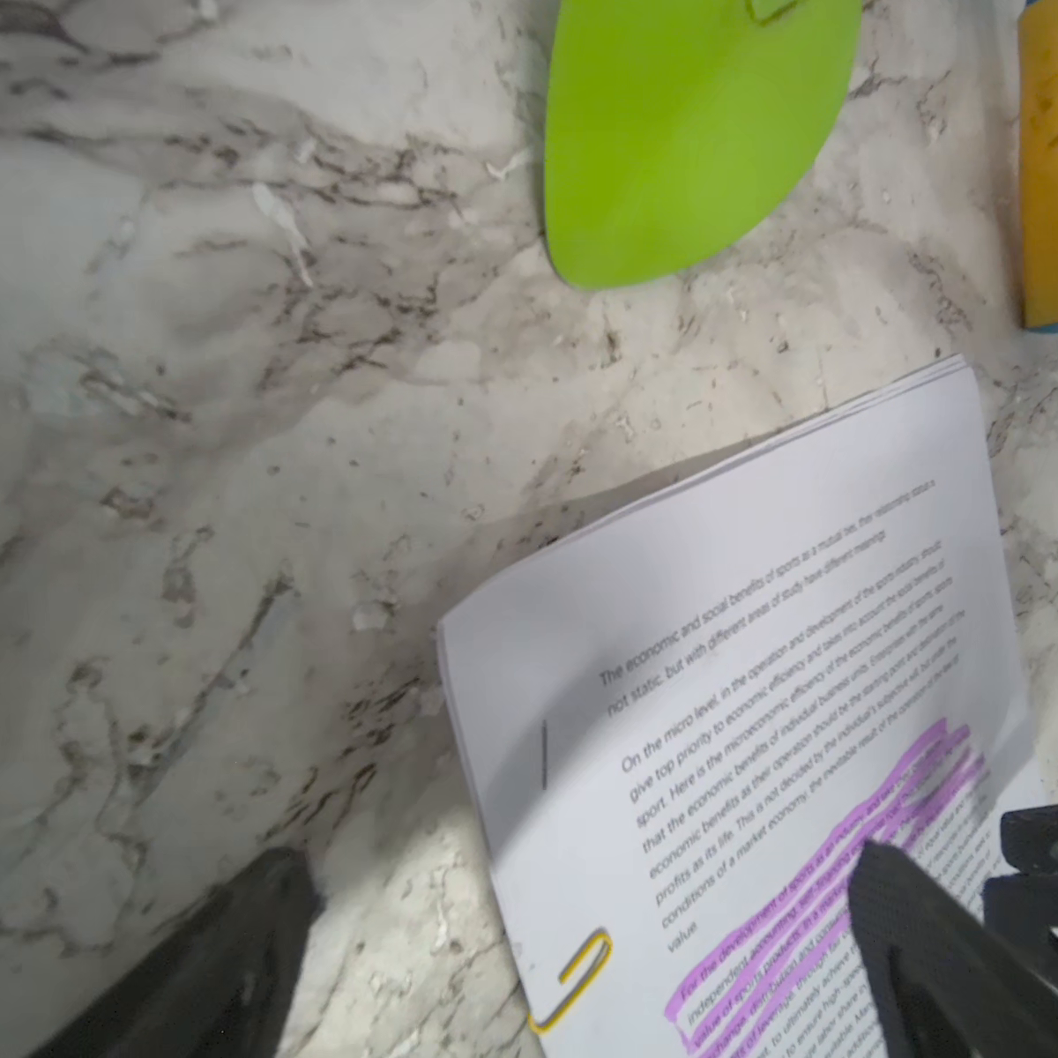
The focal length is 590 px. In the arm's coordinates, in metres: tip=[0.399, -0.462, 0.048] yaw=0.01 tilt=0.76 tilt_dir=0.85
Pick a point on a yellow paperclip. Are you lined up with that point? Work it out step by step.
Yellow paperclip: at (572, 979)
Going straight down, the gripper lands at: (498, 822)
Error right in the image ~ 0.019 m
Error up in the image ~ -0.034 m
Image right, in the arm's axes = (cos(yaw), sin(yaw)) = (cos(0.01), sin(0.01)) = (1.000, 0.010)
Image up, in the arm's axes = (-sin(yaw), cos(yaw)) = (-0.010, 1.000)
Move = error right * image right + error up * image up = 0.019 * (1.000, 0.010) + (-0.034) * (-0.010, 1.000) = (0.019, -0.034) m
Goal = tip + move = (0.399, -0.462) + (0.019, -0.034) = (0.418, -0.496) m
Distance to move = sqrt(0.019**2 + (-0.034)**2) = 0.039 m
Lined up (within 0.02 m)? 0.039 >= 0.02, so no
